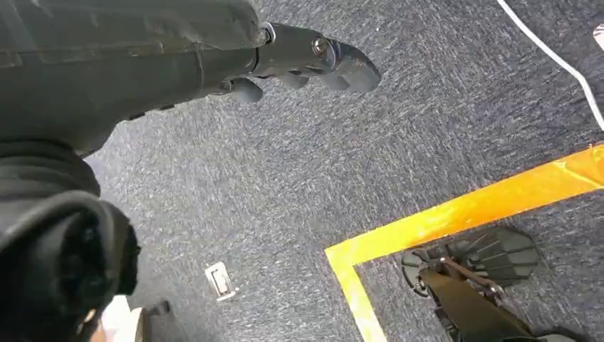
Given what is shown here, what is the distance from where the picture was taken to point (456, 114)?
564mm

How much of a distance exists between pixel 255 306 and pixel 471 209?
0.688 meters

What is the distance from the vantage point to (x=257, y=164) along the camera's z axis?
860 mm

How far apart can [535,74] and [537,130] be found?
3.59 inches

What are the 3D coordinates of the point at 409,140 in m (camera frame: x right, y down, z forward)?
(0.207, -0.066, 0.618)

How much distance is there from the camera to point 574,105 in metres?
0.467

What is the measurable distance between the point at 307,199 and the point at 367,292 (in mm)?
264

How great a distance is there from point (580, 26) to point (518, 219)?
1.028 feet

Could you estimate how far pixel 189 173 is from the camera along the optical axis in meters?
1.037

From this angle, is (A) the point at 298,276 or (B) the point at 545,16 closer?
(B) the point at 545,16

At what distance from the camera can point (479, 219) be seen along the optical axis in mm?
558

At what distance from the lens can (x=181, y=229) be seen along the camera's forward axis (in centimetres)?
110.7

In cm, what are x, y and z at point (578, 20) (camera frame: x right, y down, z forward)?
(41.1, -23.0, 45.7)

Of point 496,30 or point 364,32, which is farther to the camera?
point 364,32

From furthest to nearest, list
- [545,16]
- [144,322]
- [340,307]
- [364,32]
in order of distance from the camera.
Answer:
[144,322] → [340,307] → [364,32] → [545,16]

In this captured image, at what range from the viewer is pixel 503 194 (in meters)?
0.533

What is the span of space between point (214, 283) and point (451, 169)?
33.37 inches

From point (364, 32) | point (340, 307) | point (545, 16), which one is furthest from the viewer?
point (340, 307)

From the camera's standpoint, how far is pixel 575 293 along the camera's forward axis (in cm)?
48.7

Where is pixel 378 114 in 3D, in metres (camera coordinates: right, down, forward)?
(0.152, -0.123, 0.648)

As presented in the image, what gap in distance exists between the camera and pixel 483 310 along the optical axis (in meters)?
0.318

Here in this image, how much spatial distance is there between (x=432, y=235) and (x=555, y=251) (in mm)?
195

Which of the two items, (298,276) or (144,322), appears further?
(144,322)
